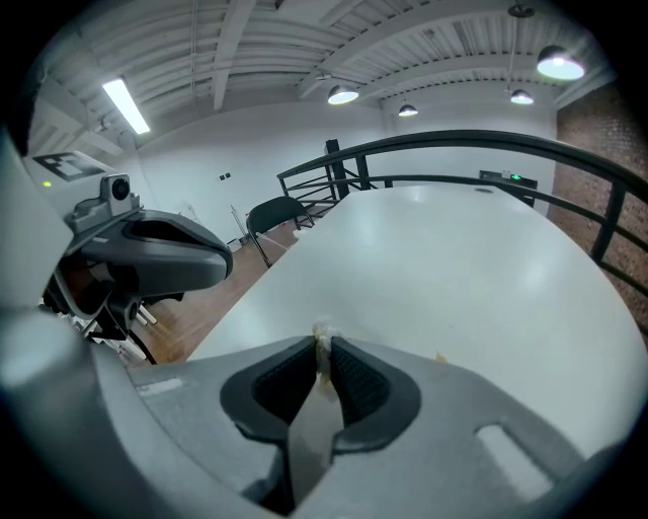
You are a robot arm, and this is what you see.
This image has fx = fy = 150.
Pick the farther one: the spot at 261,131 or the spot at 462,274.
the spot at 261,131
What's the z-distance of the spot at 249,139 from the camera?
2313 mm
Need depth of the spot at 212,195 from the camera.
2327 mm
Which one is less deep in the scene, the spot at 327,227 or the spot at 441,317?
the spot at 441,317
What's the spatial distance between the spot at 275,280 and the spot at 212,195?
3122 mm
